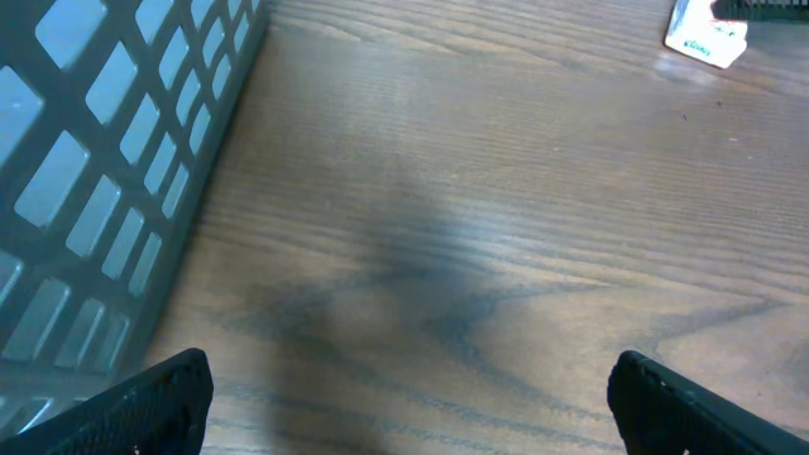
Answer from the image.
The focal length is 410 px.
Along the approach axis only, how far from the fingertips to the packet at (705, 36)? 30.0 cm.
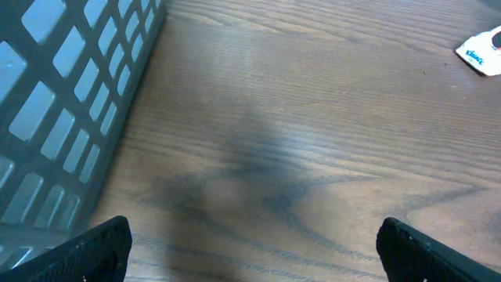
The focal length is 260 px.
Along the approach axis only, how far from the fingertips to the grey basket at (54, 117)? 5.7 cm.
